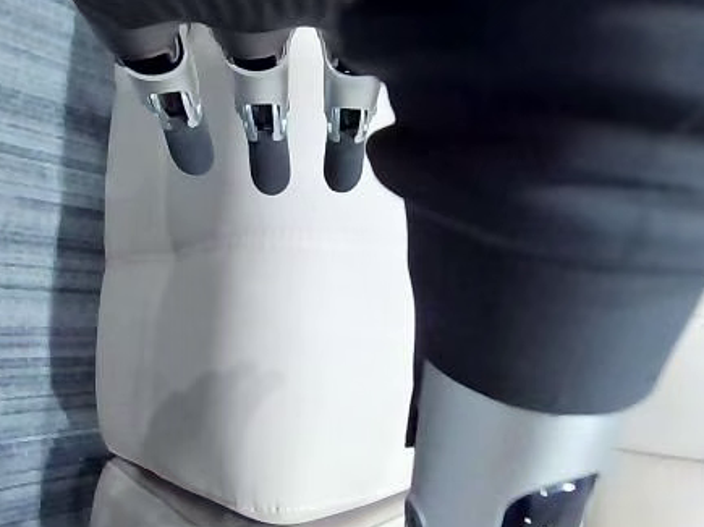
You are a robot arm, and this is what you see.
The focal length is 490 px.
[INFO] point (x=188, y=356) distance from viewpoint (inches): 16.7
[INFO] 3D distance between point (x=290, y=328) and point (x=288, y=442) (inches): 3.1
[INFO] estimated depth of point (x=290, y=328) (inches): 13.7
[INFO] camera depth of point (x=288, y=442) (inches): 13.6
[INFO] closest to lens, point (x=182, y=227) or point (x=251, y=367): point (x=251, y=367)
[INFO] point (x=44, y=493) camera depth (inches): 21.1
